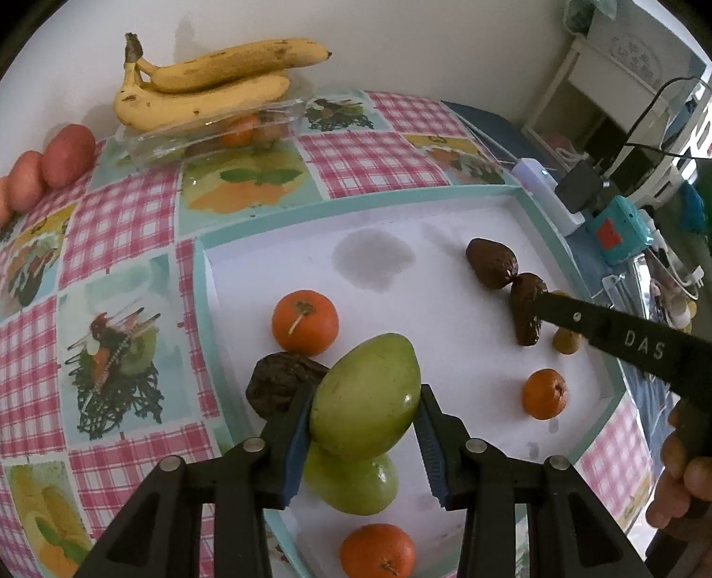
Who's closer to the camera, the spot at pixel (160, 359) or the spot at pixel (268, 150)? Answer: The spot at pixel (160, 359) is the nearer one.
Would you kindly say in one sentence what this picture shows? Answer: The picture shows a black gripper around a green fruit above a white tray of assorted fruit on a patterned tablecloth.
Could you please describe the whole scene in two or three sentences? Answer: A black gripper is positioned over a shallow white tray with a pale teal rim, with a smooth green fruit between its jaws. The tray also holds another green fruit, some small orange fruits and several dark, wrinkled ones, and it rests on a tablecloth with pink-and-white checks and food pictures. Bananas on a clear plastic container and some reddish round items sit nearby, and a hand is visible at the right edge.
Depth of the spot at pixel (440, 415) from the viewer? Answer: Its depth is about 0.087 m.
Which is nearer in depth, the spot at pixel (520, 204) or the tray @ (356, 205)? Answer: The closer one is the tray @ (356, 205).
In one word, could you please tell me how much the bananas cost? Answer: Unknown
Is the green mango @ (366, 398) more than 0.23 m from where the picture was taken? True or false? Answer: False.
